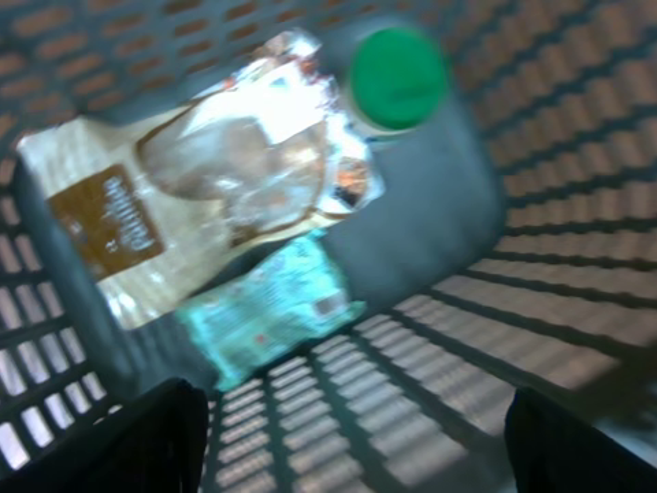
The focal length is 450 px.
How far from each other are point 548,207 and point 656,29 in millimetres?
144

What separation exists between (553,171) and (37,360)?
1.210 ft

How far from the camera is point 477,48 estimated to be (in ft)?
1.13

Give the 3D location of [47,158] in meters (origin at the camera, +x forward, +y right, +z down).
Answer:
(0.324, -0.199, -0.063)

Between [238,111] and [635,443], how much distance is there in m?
0.31

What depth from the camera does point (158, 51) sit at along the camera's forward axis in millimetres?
302

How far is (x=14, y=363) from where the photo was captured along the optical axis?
255mm

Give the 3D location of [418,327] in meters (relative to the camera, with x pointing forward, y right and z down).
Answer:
(0.295, 0.060, 0.055)

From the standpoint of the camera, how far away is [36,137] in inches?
12.71

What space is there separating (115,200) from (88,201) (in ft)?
0.07

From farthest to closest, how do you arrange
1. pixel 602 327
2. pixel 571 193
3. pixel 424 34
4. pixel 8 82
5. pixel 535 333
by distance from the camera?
pixel 424 34, pixel 571 193, pixel 8 82, pixel 535 333, pixel 602 327

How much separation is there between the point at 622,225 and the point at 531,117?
0.342 feet

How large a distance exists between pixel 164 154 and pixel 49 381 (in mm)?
168

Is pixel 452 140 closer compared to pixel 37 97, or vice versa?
pixel 37 97

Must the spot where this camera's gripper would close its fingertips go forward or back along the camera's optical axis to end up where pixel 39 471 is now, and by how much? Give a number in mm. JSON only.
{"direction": "back", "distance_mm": 36}

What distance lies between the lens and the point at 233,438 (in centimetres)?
25.0

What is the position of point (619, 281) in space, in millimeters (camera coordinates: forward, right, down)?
(232, 158, 19)

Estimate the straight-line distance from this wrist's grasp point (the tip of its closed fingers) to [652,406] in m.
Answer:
0.11

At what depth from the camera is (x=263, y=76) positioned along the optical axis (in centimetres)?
34.0

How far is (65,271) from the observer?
334 millimetres

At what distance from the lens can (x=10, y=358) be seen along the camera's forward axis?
254 millimetres

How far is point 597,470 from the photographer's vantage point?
0.06 m

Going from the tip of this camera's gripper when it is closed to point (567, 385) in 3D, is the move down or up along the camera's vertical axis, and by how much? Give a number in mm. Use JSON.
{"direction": "down", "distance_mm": 20}

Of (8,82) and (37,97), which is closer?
(8,82)

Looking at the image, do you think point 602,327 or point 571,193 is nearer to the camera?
point 602,327

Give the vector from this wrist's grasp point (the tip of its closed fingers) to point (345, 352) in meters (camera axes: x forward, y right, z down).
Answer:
(0.214, 0.008, 0.040)

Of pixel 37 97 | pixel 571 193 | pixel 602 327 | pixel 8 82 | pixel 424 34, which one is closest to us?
pixel 602 327
